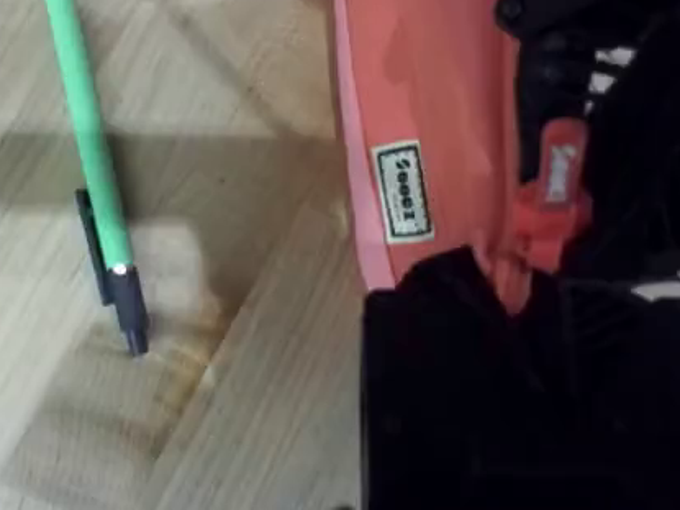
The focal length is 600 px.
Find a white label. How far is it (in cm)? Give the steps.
Location: (397, 158)
Endpoints: (394, 142), (411, 241)
Apparent span = sqrt((411 - 394)**2 + (241 - 142)**2) = 100 px
Actual span ~ 3.7 cm
Distance = focal length * actual span / apparent span = 600 * 3.7 / 100 = 22.2 cm
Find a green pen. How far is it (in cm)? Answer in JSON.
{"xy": [99, 199], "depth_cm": 21.6}
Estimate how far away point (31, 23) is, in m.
0.218
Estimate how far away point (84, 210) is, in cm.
21.7
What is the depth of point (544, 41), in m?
0.136
